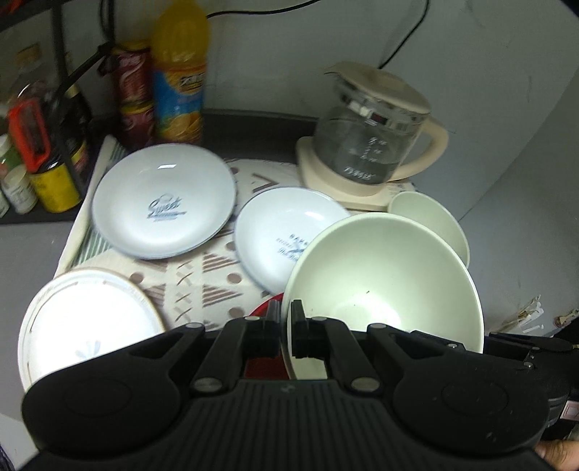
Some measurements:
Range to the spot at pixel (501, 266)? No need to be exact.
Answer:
Around 755 mm.
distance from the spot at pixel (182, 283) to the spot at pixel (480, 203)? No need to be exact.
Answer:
Around 1055 mm.
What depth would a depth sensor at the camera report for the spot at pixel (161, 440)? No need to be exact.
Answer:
Around 38 mm.
